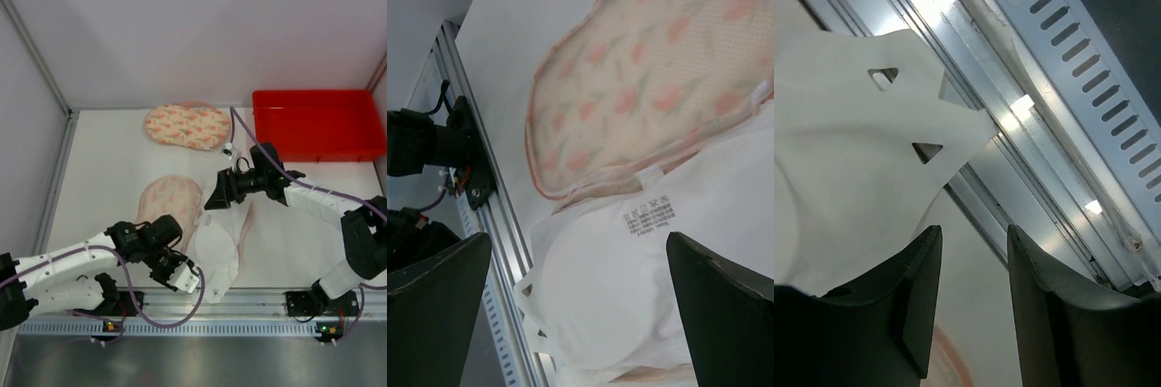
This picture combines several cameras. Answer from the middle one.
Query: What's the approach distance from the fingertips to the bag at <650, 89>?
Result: About 0.167 metres.
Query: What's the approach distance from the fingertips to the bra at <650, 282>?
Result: About 0.016 metres.
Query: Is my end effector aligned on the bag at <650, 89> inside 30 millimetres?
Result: no
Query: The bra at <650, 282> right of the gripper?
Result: yes
